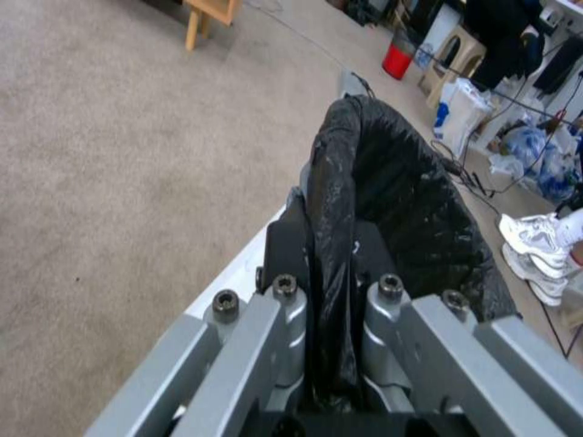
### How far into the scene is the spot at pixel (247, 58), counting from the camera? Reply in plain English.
About 1.371m.

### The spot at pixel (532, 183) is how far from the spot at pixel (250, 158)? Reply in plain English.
Straight line: 2.154m.

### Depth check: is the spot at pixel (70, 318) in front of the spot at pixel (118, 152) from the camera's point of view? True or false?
True.

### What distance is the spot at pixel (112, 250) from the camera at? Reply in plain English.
Approximately 0.601m.

